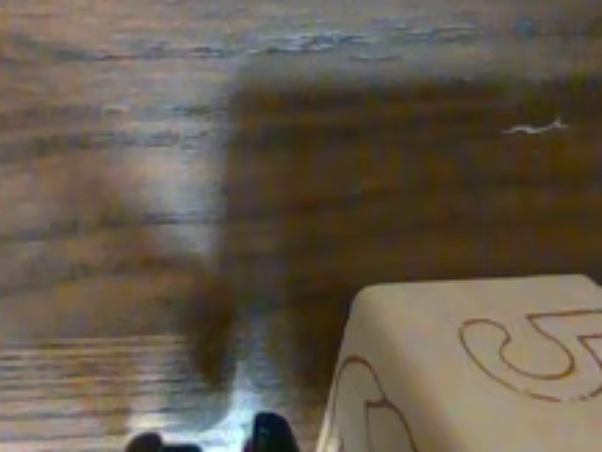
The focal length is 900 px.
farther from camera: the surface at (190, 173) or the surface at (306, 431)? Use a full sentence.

Comparing the surface at (306, 431) and the surface at (190, 173), the more distant object is the surface at (306, 431).

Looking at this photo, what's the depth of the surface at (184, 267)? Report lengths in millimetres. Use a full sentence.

Looking through the camera, the surface at (184, 267) is about 91 mm away.

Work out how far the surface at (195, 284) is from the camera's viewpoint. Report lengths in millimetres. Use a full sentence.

The z-distance from the camera to the surface at (195, 284) is 92 mm.

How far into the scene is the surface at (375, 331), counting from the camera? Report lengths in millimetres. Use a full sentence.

The depth of the surface at (375, 331) is 95 mm.

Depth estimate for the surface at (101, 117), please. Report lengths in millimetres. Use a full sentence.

Relative to the camera, the surface at (101, 117) sits at a depth of 79 mm.

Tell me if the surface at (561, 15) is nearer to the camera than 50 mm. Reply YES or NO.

NO.

